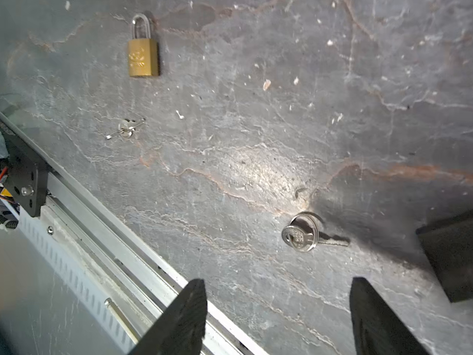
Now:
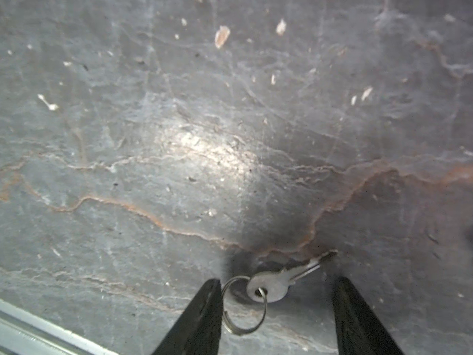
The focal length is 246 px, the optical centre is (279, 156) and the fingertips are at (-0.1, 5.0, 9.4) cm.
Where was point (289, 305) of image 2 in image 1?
[290, 254]
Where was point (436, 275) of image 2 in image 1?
[386, 243]
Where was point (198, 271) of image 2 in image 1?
[239, 222]
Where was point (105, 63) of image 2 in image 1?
[210, 96]
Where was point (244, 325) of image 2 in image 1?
[262, 266]
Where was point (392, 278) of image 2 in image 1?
[358, 242]
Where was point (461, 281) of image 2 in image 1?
[404, 250]
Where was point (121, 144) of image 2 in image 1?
[210, 138]
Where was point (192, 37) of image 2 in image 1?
[252, 85]
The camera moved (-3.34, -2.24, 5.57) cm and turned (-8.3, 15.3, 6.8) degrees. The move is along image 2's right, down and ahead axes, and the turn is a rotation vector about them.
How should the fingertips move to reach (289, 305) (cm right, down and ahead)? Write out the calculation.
Same point in image 1: (290, 254)
Lens distortion: small
With the camera's turn undone = (290, 254) rotated by (8.3, -15.3, -6.8) degrees = (234, 218)
Disparity in y = 218 - 305 = -87 px
Pixels from centre = 218 - 156 = 62 px
Depth = (focal length × move down - pixels from centre × move ahead) / disparity = (246 × (-2.24) - 62 × 5.57) / (-87) = (-551.04 - 345.34) / (-87) = -896.38 / (-87) = 10.3 cm
Right of the camera ≈ 0.4 cm
Down from the camera ≈ 5.8 cm
Offset = (right, down, depth) - fingertips = (0.4, 5.8, 10.3) - (-0.1, 5.0, 9.4) = (0.5, 0.8, 0.9) cm
If I closed now, would that point be between the fingertips? maybe
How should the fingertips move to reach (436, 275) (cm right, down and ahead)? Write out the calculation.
Same point in image 1: (386, 243)
Lens distortion: small
With the camera's turn undone = (386, 243) rotated by (8.3, -15.3, -6.8) degrees = (319, 192)
Disparity in x = 319 - 436 = -117 px
Pixels from centre = 319 - 279 = 40 px
Depth = (focal length × move right - pixels from centre × move ahead) / disparity = (246 × (-3.34) - 40 × 5.57) / (-117) = (-821.64 - 222.8) / (-117) = -1044.44 / (-117) = 8.9 cm
Right of the camera ≈ 5.7 cm
Down from the camera ≈ 4.0 cm
Offset = (right, down, depth) - fingertips = (5.7, 4.0, 8.9) - (-0.1, 5.0, 9.4) = (5.8, -1.0, -0.5) cm
If I closed now, would that point be between the fingertips? no
